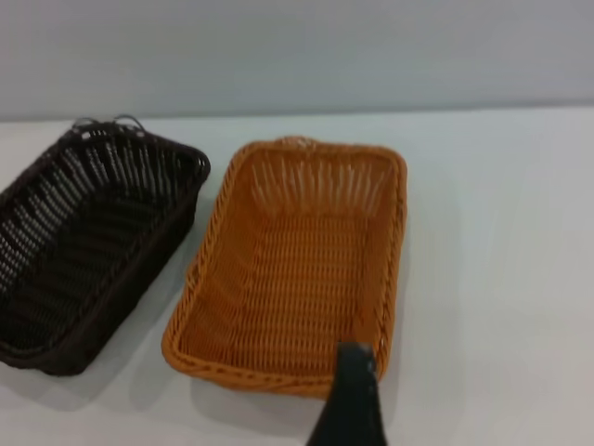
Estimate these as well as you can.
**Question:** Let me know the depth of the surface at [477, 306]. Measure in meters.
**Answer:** about 0.575 m

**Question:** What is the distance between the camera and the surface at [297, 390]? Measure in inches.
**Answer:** about 17.1 in

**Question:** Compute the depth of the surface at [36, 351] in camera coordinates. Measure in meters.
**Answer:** about 0.483 m

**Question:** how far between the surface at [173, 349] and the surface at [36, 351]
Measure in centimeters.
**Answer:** about 11.9 cm

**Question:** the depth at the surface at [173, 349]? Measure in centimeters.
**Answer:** about 46.8 cm

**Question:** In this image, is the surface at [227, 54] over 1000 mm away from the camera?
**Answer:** no

